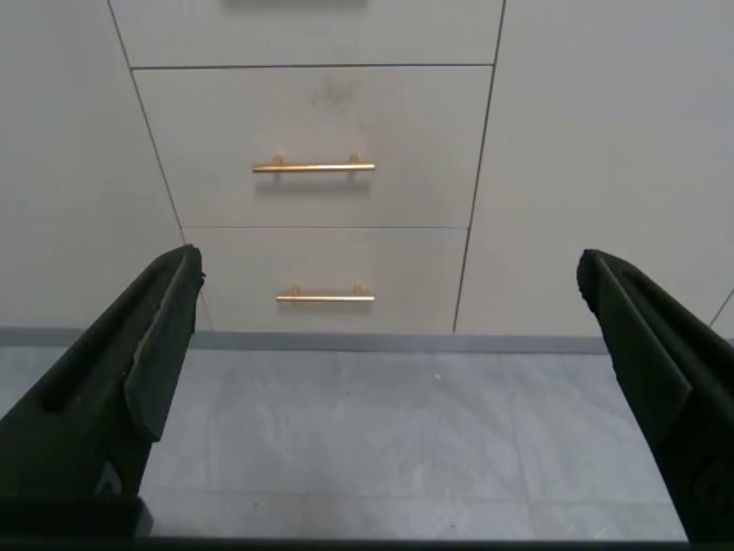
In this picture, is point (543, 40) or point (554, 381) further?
point (554, 381)

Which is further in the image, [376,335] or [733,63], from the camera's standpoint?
[376,335]

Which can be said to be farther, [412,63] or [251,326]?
[251,326]

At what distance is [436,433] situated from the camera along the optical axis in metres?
0.854

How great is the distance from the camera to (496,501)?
786mm

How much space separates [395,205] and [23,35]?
503 millimetres

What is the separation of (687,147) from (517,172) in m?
0.225

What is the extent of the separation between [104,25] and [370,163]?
35.3 cm

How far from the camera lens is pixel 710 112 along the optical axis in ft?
2.107

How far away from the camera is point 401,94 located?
62.1cm

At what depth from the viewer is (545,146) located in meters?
0.678

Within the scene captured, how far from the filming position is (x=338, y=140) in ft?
2.173

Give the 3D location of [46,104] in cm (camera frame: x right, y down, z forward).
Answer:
(-41.0, -21.8, 62.2)

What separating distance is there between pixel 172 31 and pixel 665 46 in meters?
0.576

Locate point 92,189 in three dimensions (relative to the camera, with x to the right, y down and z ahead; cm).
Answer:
(-40.2, -12.7, 71.7)

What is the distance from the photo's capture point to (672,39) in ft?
1.916

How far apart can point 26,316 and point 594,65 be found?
41.48 inches

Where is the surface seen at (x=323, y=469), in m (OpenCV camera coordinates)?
(-0.073, 0.319, 0.821)

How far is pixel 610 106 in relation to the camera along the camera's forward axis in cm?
64.0

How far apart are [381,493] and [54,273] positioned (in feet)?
2.203

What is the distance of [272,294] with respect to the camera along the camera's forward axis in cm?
87.3
